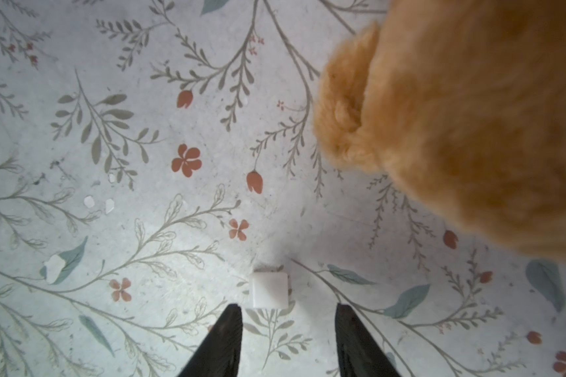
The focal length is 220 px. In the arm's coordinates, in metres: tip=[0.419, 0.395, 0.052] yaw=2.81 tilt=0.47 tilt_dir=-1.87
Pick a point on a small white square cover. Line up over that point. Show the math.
Small white square cover: pixel (270, 289)
Going straight down, the gripper lands at: (290, 289)
Gap right in the image ≈ -0.012 m
Gap up in the image ≈ 0.000 m
Image right, in the arm's axes = (cos(yaw), sin(yaw)) = (cos(2.81), sin(2.81)) = (-0.946, 0.326)
Image up, in the arm's axes = (-sin(yaw), cos(yaw)) = (-0.326, -0.946)
Move = gap right × image right + gap up × image up = -0.012 × (-0.946, 0.326) + 0.000 × (-0.326, -0.946) = (0.011, -0.004) m
Goal = tip + move = (0.419, 0.395) + (0.011, -0.004) = (0.430, 0.391) m
Distance to move = √(0.011² + (-0.004)²) = 0.012 m
Already lined up (within 0.02 m)? 0.012 < 0.02, so yes
